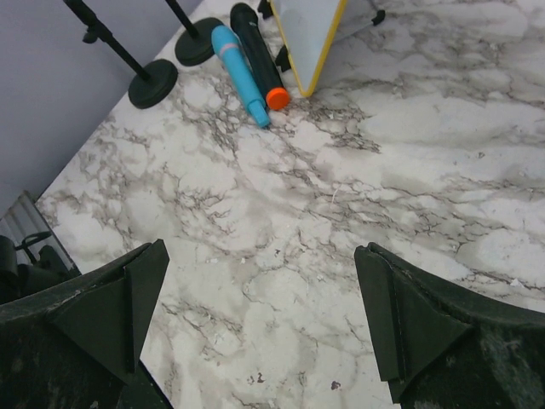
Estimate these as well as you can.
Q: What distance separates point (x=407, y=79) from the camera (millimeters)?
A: 423mm.
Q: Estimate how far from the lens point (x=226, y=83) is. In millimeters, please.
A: 567mm.
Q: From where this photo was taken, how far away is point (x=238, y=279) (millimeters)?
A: 404mm.
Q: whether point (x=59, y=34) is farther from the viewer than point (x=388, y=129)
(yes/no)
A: Yes.
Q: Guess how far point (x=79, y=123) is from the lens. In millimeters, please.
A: 703mm.
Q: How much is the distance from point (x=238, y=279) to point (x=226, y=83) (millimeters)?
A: 342mm.
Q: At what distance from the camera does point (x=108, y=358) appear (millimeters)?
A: 98mm.
